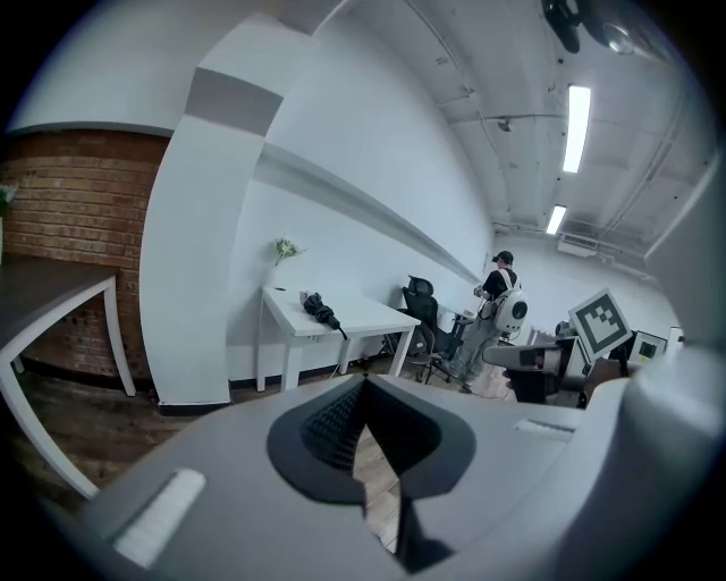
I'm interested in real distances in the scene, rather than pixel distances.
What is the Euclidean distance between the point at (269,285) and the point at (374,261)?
0.885m

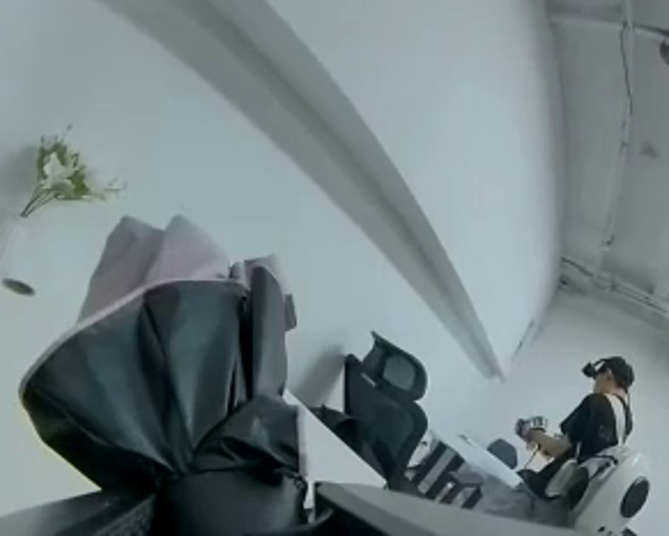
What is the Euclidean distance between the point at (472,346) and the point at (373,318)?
1.870m

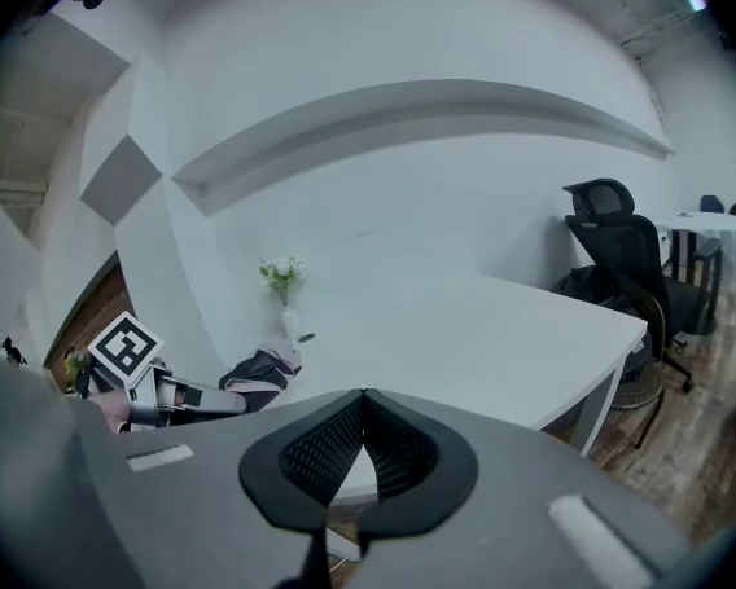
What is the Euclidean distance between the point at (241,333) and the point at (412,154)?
0.954m

